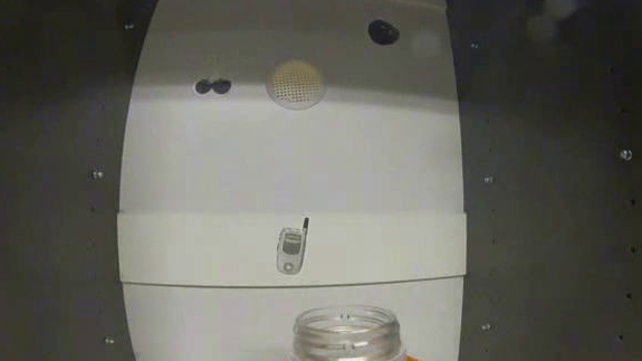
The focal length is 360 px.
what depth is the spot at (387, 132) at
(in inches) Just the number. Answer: 13.0
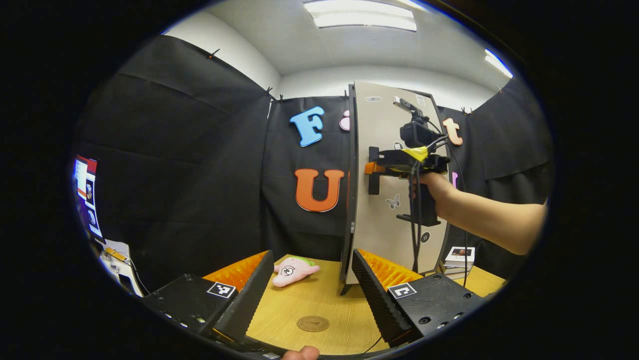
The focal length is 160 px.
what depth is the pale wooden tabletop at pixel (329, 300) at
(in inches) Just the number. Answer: 16.7
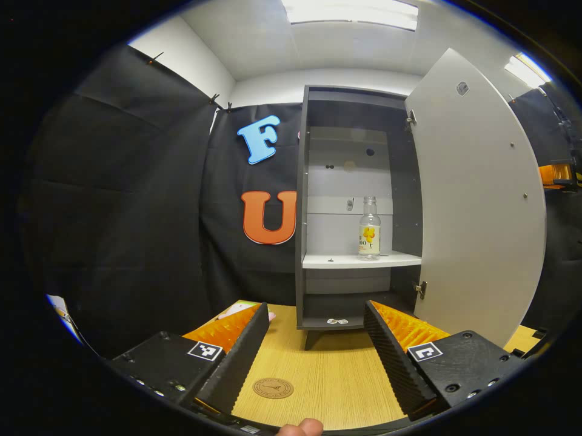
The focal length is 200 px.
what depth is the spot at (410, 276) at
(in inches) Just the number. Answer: 18.7
